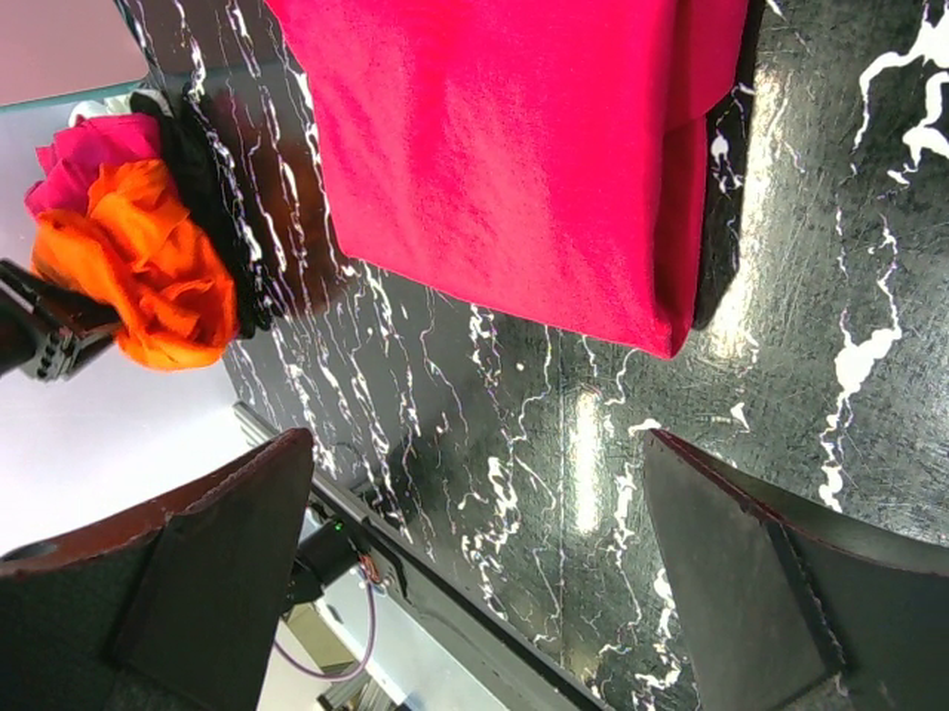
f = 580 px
Right now, the red cloth at (512, 147) is 0.114 m from the gripper tips.
